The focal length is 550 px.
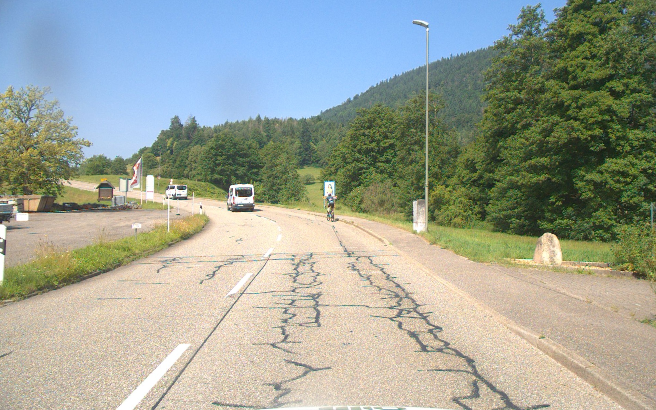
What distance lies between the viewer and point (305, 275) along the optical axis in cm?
1098

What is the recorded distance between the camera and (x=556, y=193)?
4300 cm

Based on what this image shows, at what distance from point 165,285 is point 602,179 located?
39912 mm

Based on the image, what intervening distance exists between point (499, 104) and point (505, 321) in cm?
5227

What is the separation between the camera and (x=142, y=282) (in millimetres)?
10935

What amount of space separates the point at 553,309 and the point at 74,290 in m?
8.24

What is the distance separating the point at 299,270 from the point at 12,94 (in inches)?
1809

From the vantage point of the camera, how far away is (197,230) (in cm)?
2638

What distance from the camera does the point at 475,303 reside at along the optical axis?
7.87 meters

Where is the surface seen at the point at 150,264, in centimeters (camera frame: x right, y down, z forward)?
(-476, 155, 1434)

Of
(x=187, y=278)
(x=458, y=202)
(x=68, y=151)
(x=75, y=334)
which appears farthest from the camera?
(x=458, y=202)

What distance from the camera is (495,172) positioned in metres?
60.2

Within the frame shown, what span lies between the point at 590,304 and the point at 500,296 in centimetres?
124

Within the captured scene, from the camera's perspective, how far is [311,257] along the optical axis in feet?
47.0

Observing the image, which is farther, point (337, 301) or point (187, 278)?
point (187, 278)

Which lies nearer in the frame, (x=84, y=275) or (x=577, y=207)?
(x=84, y=275)

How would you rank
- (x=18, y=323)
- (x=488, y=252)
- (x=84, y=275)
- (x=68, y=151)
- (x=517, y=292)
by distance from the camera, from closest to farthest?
(x=18, y=323)
(x=517, y=292)
(x=84, y=275)
(x=488, y=252)
(x=68, y=151)

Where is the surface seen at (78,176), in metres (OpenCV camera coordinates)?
(-24.85, -2.32, 53.68)

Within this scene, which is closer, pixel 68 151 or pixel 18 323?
pixel 18 323

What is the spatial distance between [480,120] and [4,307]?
5355cm

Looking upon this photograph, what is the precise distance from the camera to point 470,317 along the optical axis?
275 inches

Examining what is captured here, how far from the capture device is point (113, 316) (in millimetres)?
7580

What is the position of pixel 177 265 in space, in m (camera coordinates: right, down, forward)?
(-3.90, 1.51, 13.80)
